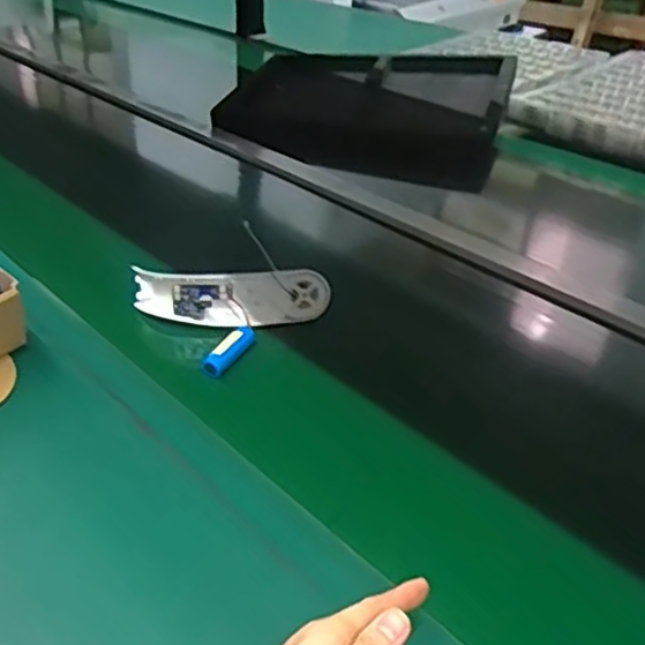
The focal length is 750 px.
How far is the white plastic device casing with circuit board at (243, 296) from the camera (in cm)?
74.9
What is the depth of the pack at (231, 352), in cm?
69.3
